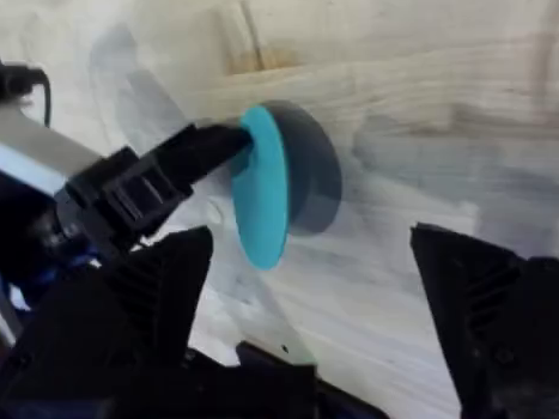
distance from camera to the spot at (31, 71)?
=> 0.409 m or so.
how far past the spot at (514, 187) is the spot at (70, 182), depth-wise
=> by 0.098 m
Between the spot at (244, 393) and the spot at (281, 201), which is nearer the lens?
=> The spot at (244, 393).
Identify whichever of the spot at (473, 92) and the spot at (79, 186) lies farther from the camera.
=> The spot at (79, 186).
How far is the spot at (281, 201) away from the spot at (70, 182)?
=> approx 0.147 m
